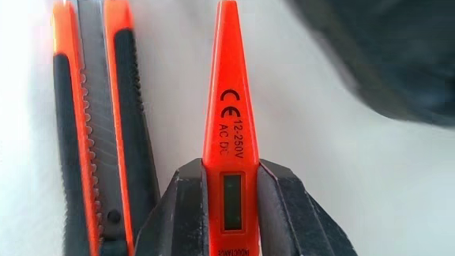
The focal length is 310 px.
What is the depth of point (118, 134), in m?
0.106
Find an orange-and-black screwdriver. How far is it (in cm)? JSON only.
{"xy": [230, 154], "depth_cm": 9.1}
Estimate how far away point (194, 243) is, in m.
0.064
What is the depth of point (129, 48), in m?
0.105
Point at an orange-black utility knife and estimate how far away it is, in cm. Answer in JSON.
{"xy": [107, 162], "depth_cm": 10.9}
